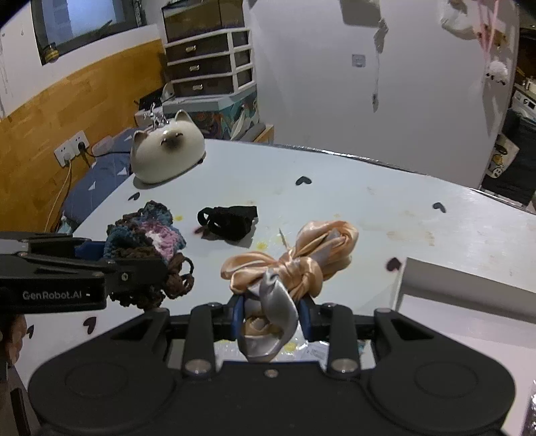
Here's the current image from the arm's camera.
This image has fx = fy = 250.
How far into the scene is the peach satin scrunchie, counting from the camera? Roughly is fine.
Around 5 inches.
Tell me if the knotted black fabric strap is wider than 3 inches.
No.
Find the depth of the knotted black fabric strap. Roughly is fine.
Around 14 inches.
